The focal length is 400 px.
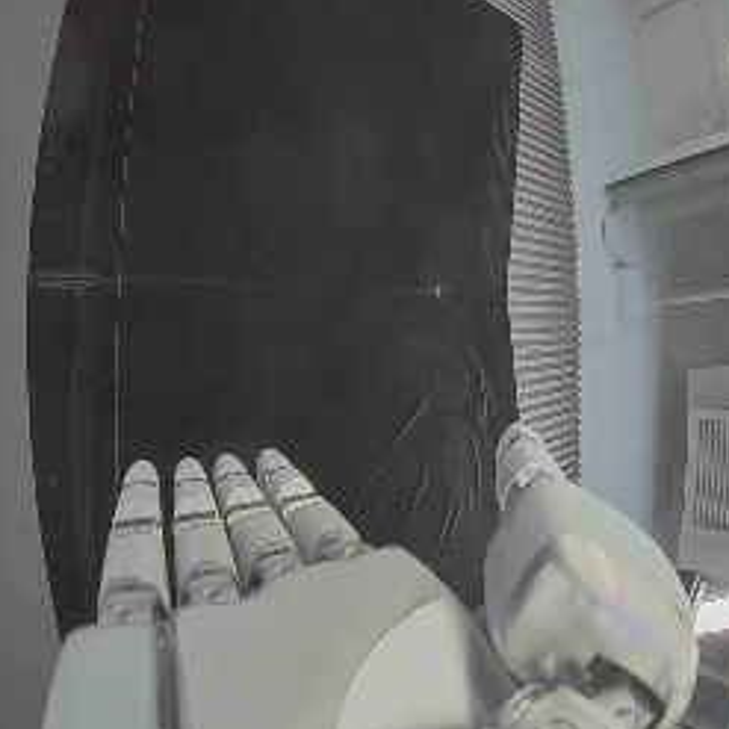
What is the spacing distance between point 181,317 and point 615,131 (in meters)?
2.246

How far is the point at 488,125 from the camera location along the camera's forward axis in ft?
3.973

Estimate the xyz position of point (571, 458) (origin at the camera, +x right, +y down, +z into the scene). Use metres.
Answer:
(0.915, 0.352, 1.623)

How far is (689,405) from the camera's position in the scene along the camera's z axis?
1992 millimetres

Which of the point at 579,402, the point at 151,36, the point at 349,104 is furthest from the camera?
the point at 579,402

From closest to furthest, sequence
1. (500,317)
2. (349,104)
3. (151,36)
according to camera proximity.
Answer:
(151,36), (349,104), (500,317)

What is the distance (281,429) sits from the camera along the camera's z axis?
0.940 metres

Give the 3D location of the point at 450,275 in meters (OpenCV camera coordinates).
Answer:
(0.260, -0.214, 1.177)

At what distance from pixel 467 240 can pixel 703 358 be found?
80.57 inches

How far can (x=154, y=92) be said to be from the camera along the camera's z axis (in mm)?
725

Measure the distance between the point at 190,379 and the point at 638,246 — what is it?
2.222 m

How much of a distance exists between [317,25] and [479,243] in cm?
73.3

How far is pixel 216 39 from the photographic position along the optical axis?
0.765 metres

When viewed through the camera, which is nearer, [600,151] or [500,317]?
[500,317]

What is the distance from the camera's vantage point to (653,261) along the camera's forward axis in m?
1.927

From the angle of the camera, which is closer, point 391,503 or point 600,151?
point 391,503

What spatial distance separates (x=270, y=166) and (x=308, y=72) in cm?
22.7

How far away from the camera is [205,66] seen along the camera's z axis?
76.5cm

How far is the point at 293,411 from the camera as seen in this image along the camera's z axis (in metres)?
0.954

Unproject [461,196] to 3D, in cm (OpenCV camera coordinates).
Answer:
(30.7, -42.2, 118.3)

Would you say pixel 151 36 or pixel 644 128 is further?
pixel 644 128

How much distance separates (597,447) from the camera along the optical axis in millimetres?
1702

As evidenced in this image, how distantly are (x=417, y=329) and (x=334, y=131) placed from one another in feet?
1.607
